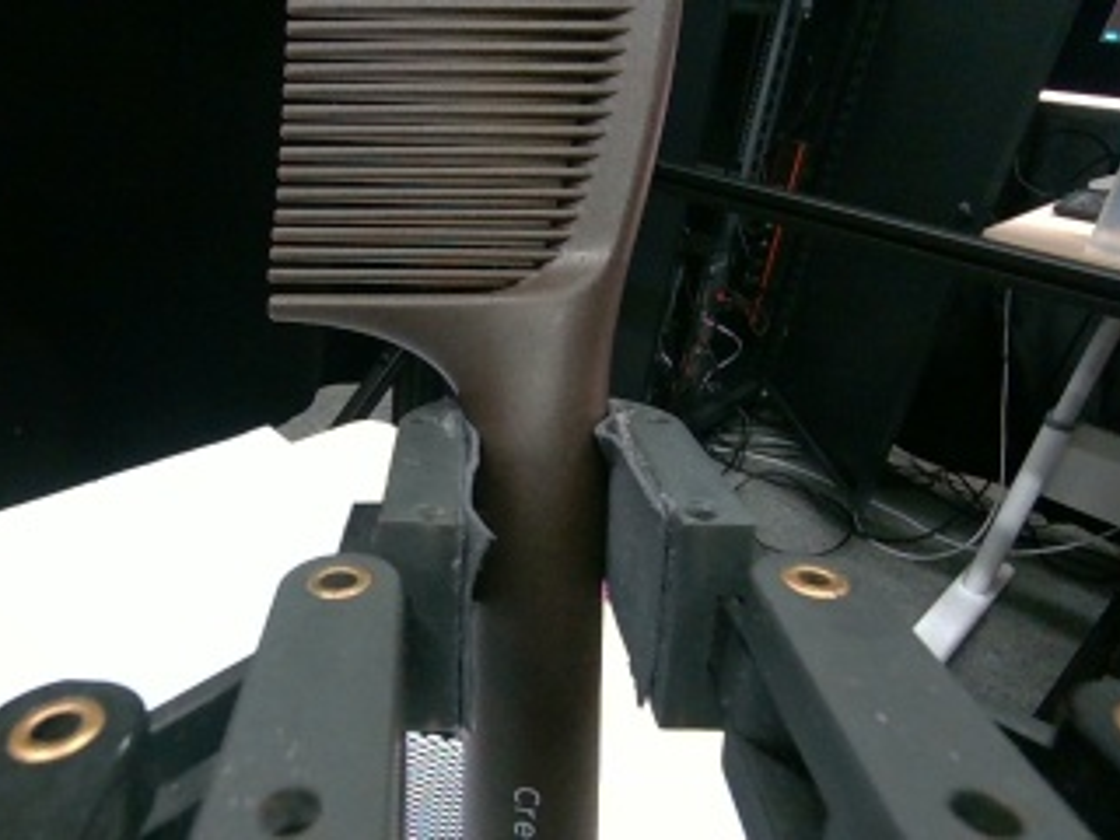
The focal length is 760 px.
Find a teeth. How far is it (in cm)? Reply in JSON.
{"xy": [442, 110], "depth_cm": 9.4}
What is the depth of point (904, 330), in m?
1.399
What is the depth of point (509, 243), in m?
0.096
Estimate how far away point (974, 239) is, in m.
0.789
